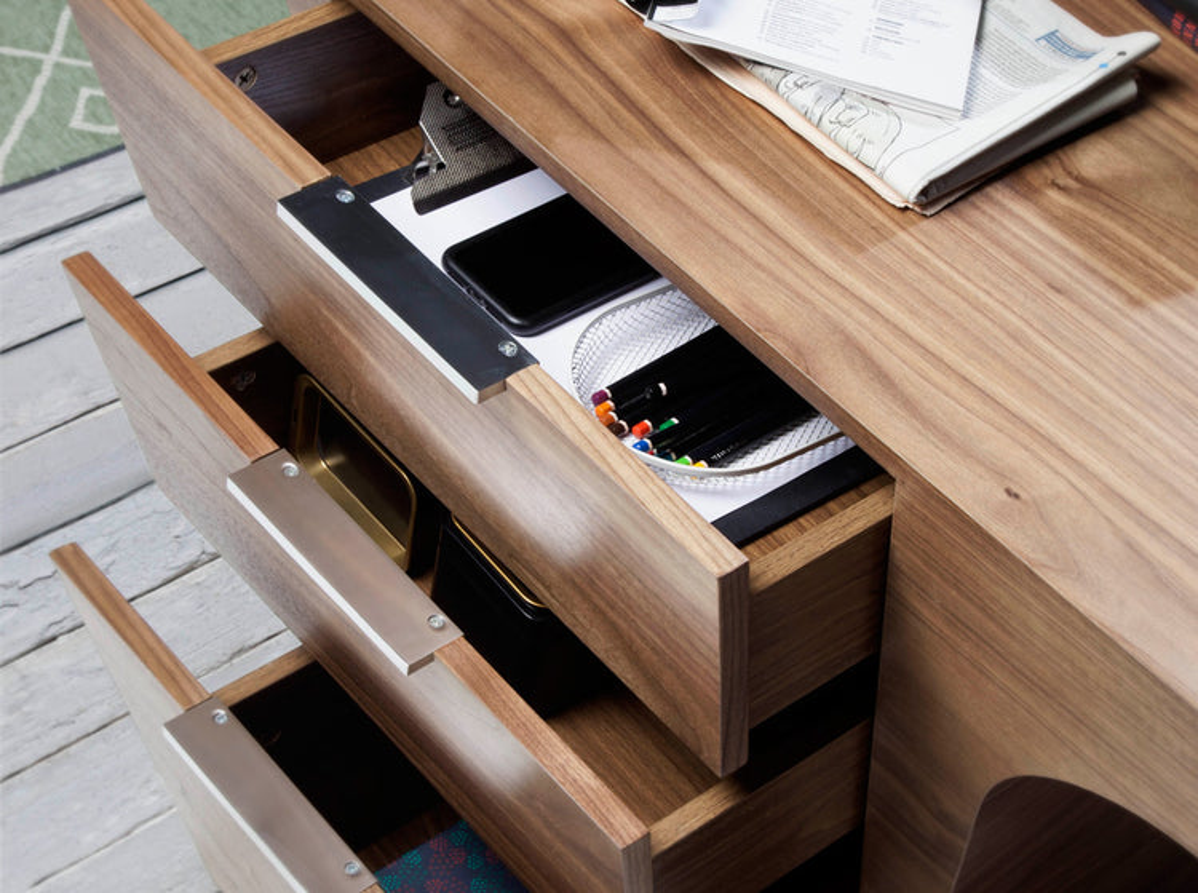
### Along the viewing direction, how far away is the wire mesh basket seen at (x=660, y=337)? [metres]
1.49

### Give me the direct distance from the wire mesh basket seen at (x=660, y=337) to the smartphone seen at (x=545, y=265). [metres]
0.09

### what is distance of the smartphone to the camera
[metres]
1.51

